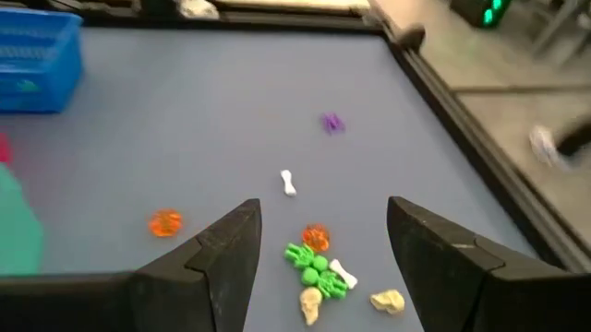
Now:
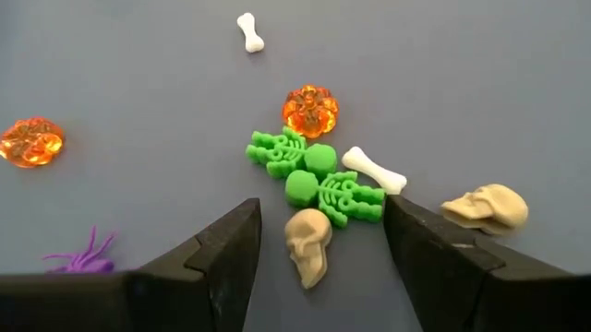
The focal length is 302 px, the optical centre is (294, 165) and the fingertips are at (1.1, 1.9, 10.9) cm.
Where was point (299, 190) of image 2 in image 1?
[309, 277]
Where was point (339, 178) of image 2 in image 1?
[328, 275]
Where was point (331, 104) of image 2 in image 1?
[327, 236]
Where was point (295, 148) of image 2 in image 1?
[309, 255]
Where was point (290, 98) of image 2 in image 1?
[307, 228]
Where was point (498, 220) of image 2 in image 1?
[392, 306]
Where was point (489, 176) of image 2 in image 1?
[393, 285]
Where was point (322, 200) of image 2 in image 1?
[319, 284]
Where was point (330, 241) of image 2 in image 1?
[320, 305]
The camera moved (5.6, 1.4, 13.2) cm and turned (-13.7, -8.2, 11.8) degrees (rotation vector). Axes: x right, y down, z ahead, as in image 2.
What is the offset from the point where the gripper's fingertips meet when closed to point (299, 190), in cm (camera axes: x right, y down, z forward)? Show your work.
In image 1: (309, 277)
Lens distortion: small
Corrected for the turn = (309, 277) rotated by (13.7, 8.2, -11.8) degrees = (366, 193)
Parallax in x = 366 - 299 = 67 px
Pixels from centre = 366 - 294 = 72 px
Depth = (focal length · move right - pixels from centre · move ahead) / parallax = (302 · 5.6 - 72 · 13.2) / 67 = (1691.2 - 950.4) / 67 = 740.8 / 67 = 11.1 cm
Right of the camera = (x - centre x) · depth / focal length = (299 - 294) · 11.1 / 302 = 0.2 cm
Down from the camera = (y - centre y) · depth / focal length = (190 - 165) · 11.1 / 302 = 0.9 cm
From the fingertips = (right, down, depth) - fingertips = (0.2, 0.9, 11.1) - (1.1, 1.9, 10.9) = (-0.9, -1.0, 0.2) cm
Between the fingers? yes
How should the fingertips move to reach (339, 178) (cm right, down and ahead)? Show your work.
In image 1: (328, 275)
Lens distortion: small
Corrected for the turn = (328, 275) rotated by (13.7, 8.2, -11.8) degrees = (384, 188)
Parallax in x = 384 - 339 = 45 px
Pixels from centre = 384 - 294 = 90 px
Depth = (focal length · move right - pixels from centre · move ahead) / parallax = (302 · 5.6 - 90 · 13.2) / 45 = (1691.2 - 1188) / 45 = 503.2 / 45 = 11.2 cm
Right of the camera = (x - centre x) · depth / focal length = (339 - 294) · 11.2 / 302 = 1.7 cm
Down from the camera = (y - centre y) · depth / focal length = (178 - 165) · 11.2 / 302 = 0.5 cm
From the fingertips = (right, down, depth) - fingertips = (1.7, 0.5, 11.2) - (1.1, 1.9, 10.9) = (0.6, -1.4, 0.3) cm
Between the fingers? maybe
